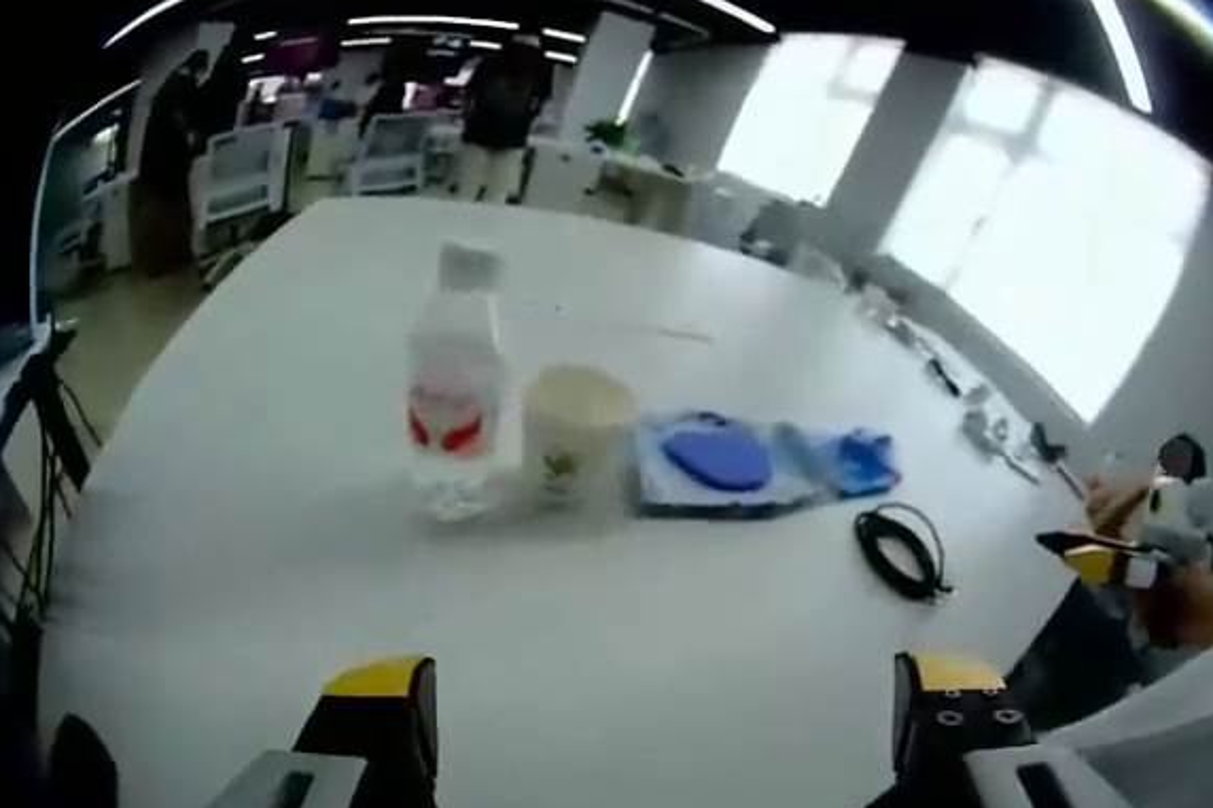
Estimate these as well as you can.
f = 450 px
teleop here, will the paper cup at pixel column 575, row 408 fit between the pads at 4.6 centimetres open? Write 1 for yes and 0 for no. 0
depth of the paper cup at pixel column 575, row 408 27.8 centimetres
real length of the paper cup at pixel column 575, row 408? 9.8 centimetres
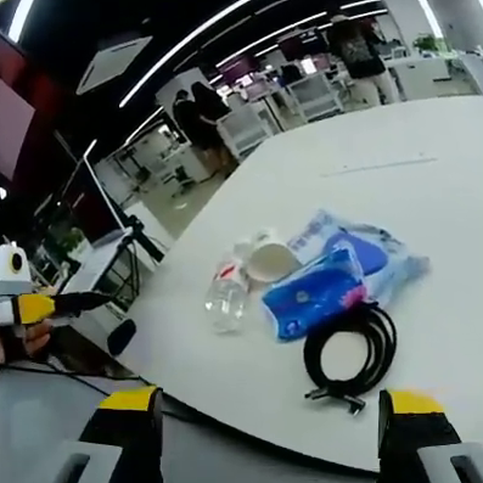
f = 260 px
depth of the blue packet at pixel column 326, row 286 32.8 centimetres
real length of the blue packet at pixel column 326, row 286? 13.9 centimetres
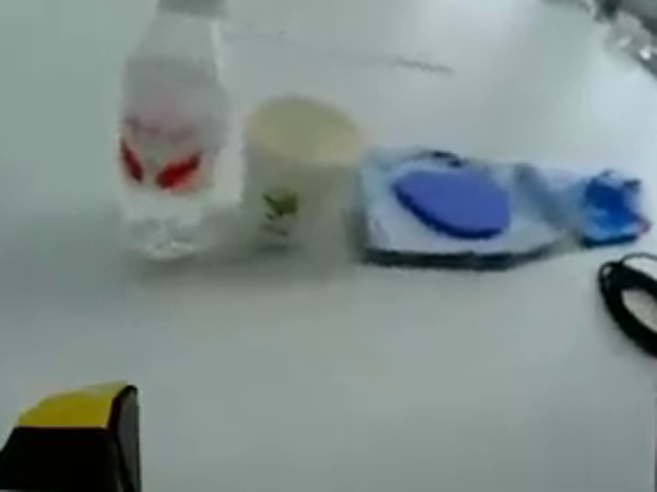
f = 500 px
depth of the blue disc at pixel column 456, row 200 41.5 centimetres
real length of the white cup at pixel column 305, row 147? 10.0 centimetres
